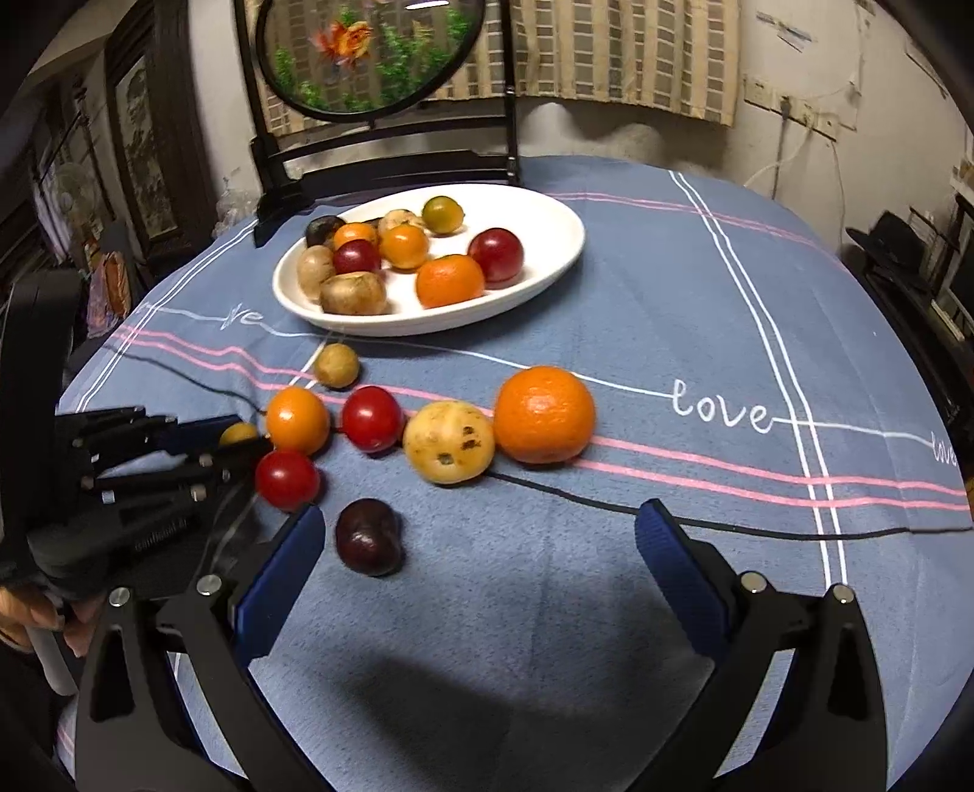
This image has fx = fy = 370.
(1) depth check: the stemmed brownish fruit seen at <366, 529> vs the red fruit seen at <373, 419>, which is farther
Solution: The red fruit.
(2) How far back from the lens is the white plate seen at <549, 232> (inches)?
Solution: 11.5 inches.
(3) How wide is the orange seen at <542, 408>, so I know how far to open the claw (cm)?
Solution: 4.3 centimetres.
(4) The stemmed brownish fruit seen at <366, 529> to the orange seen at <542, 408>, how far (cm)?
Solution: 8.4 centimetres.
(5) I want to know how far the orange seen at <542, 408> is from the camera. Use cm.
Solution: 14.8 centimetres.
